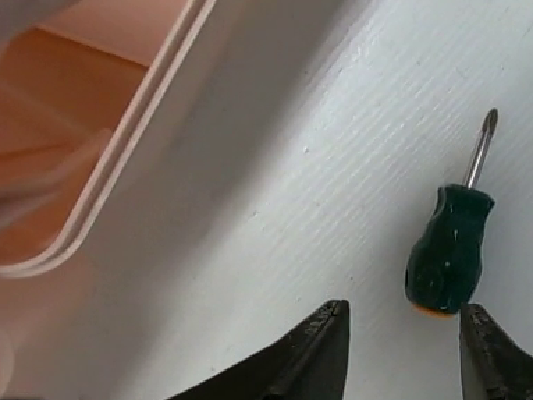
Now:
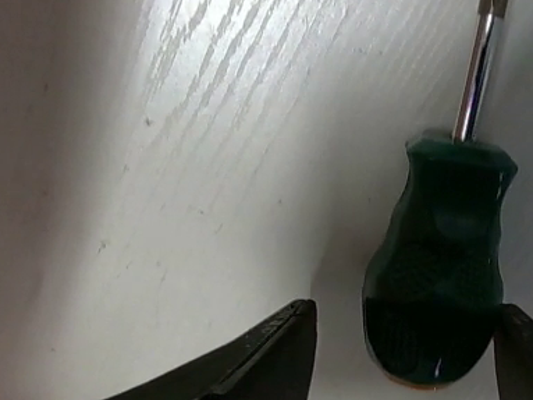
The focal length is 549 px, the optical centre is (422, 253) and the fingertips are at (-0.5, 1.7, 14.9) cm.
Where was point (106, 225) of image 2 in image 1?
[261, 202]
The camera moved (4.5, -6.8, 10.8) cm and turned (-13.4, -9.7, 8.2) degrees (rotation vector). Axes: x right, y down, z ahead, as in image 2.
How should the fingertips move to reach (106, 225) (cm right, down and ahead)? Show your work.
In image 1: (261, 202)
Lens distortion: small
Without the rotation = (261, 202) rotated by (13.4, 9.7, -8.2) degrees = (338, 89)
Shift in x = 338 − 106 = 232 px
Pixels from centre = 338 − 422 = -84 px
Depth = (focal length × move right − pixels from centre × move ahead) / shift = (549 × 4.5 − (-84) × 10.8) / 232 = (2470.5 − (-907.2)) / 232 = 3377.7 / 232 = 14.6 cm
Right of the camera = (x − centre x) × depth / focal length = (106 − 422) × 14.6 / 549 = -8.4 cm
Down from the camera = (y − centre y) × depth / focal length = (225 − 253) × 14.6 / 549 = -0.7 cm
From the fingertips = (right, down, depth) − fingertips = (-8.4, -0.7, 14.6) − (-0.5, 1.7, 14.9) = (-7.9, -2.4, -0.3) cm
Is that point where the fingertips would close? no
